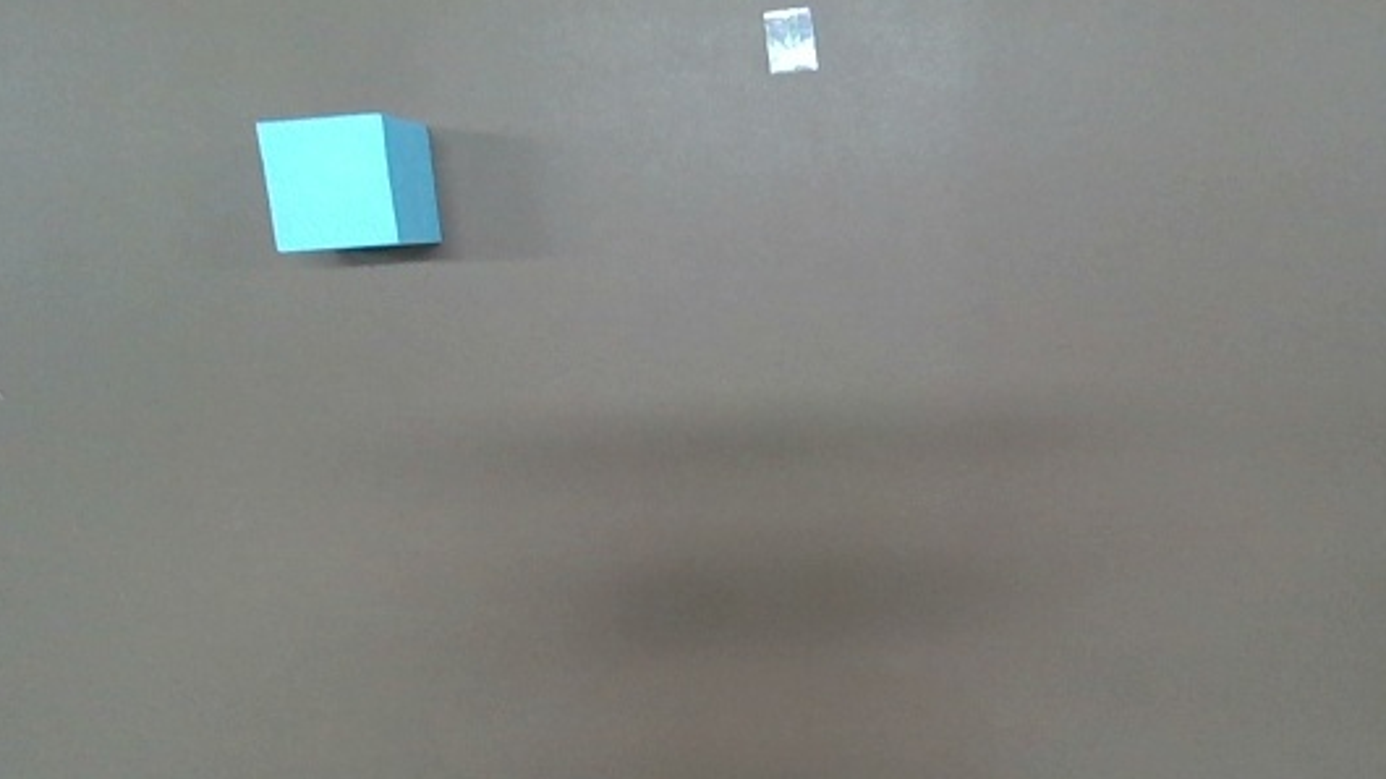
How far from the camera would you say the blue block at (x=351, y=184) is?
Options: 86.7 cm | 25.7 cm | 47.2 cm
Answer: 47.2 cm
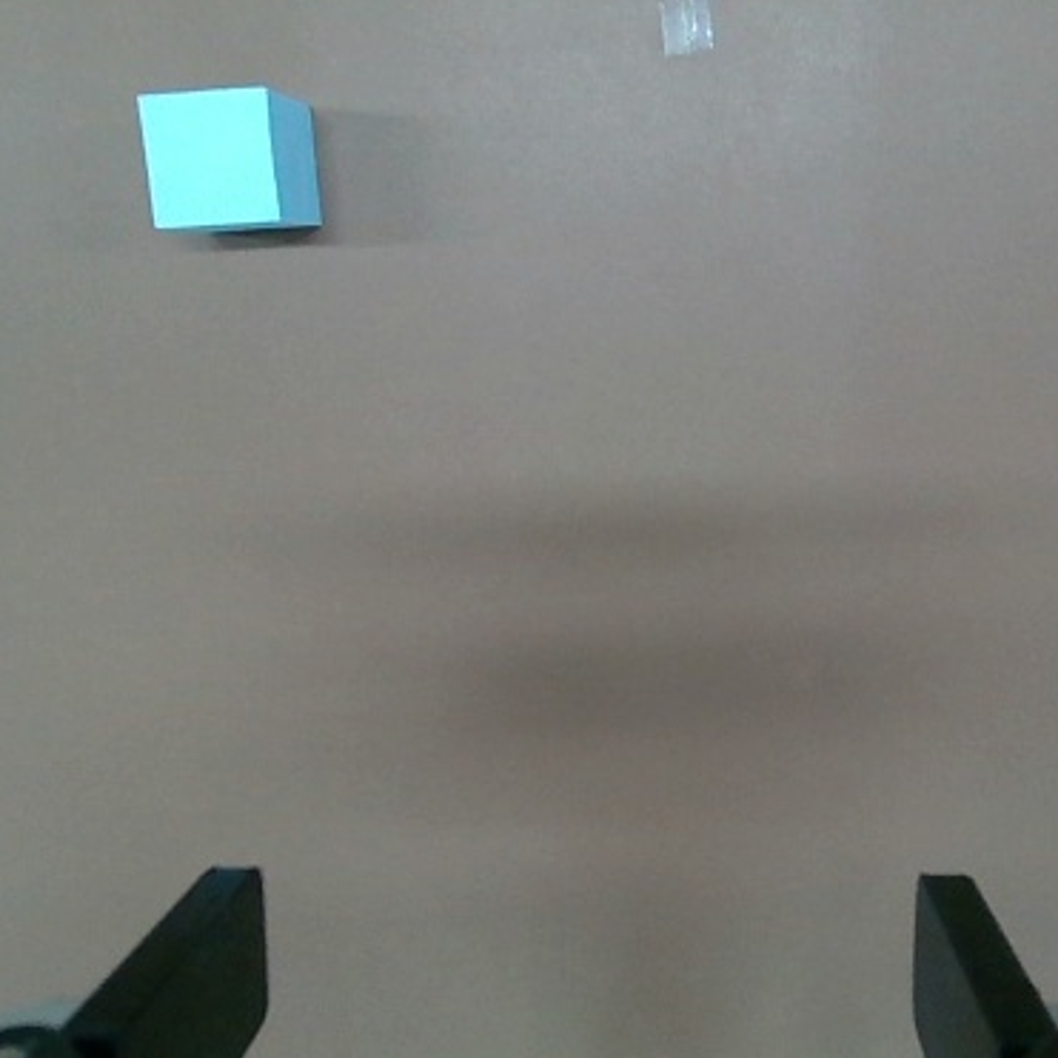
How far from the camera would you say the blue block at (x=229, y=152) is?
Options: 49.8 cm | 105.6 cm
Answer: 49.8 cm
